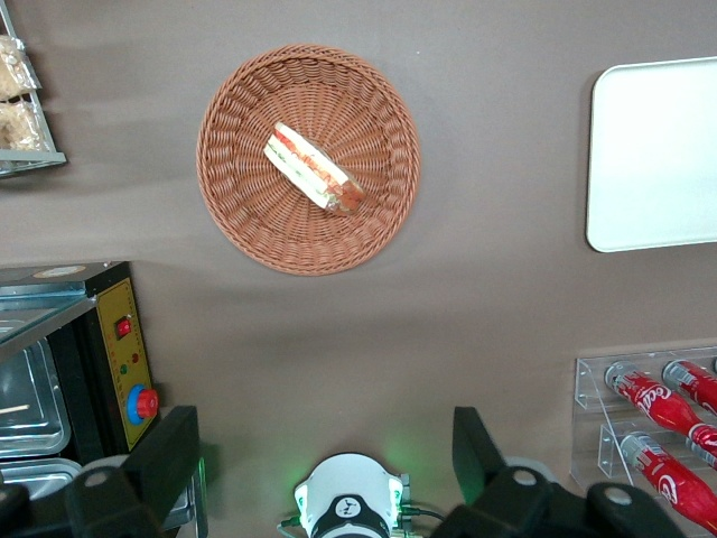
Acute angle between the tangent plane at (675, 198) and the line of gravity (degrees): 90
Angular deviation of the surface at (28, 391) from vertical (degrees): 83
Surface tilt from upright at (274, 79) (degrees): 34
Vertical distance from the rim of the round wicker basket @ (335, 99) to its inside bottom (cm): 4.4
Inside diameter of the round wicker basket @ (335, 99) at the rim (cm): 27.5
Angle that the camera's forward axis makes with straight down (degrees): 14
